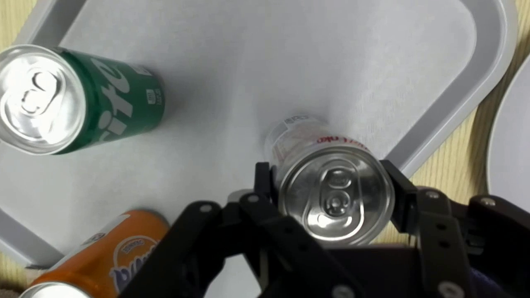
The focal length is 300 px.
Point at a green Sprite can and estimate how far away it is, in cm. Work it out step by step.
Position in the image: (81, 99)
Edge pixels: (82, 53), (82, 147)
Span in pixels = 147 - 53 = 94 px
Real span: about 5.0 cm
Distance = focal length * real span / span in pixels = 300 * 5.0 / 94 = 16.0 cm
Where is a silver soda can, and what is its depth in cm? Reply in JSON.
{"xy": [332, 180], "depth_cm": 14.4}
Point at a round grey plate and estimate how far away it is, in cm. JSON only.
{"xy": [508, 152], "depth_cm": 24.0}
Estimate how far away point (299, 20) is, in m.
0.233
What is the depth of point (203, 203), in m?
0.119
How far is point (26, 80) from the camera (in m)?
0.147
